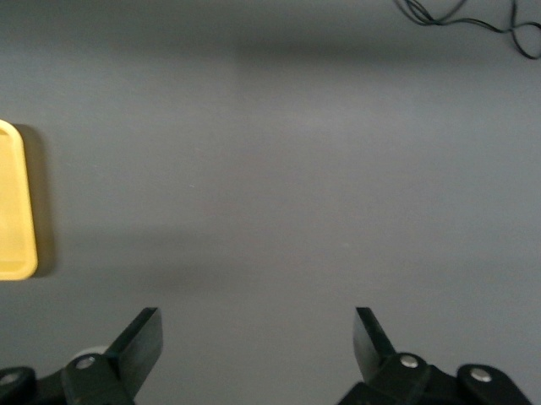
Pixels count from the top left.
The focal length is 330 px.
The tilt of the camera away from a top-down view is 10°.
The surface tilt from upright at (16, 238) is 88°.
